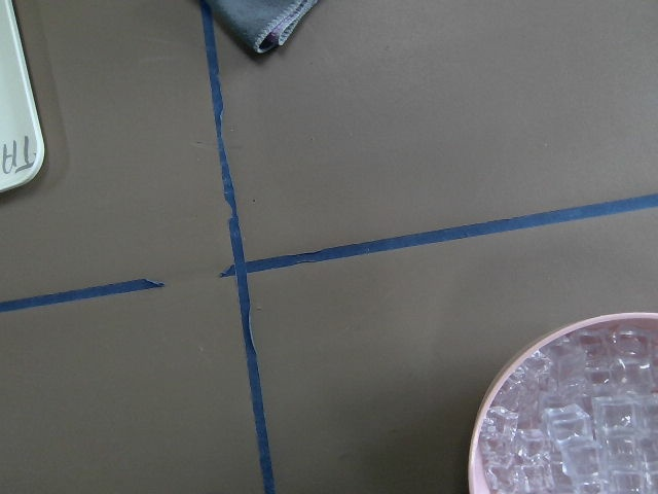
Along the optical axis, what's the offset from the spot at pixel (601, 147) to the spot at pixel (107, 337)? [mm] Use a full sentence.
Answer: Compared with the spot at pixel (601, 147), the spot at pixel (107, 337) is farther from the lens by 63 mm.
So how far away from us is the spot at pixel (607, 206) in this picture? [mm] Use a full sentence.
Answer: The camera is separated from the spot at pixel (607, 206) by 377 mm.
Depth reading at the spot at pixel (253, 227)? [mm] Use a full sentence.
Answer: The distance between the lens and the spot at pixel (253, 227) is 423 mm.
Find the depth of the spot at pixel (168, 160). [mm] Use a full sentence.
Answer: From the lens, the spot at pixel (168, 160) is about 438 mm away.
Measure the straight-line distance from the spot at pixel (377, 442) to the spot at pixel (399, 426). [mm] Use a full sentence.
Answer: Going straight from the spot at pixel (377, 442) to the spot at pixel (399, 426) covers 23 mm.
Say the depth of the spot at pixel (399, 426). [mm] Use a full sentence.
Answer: Along the camera's viewing axis, the spot at pixel (399, 426) is 397 mm out.
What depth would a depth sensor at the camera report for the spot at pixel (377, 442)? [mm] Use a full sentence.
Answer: In this image, the depth of the spot at pixel (377, 442) is roughly 399 mm.
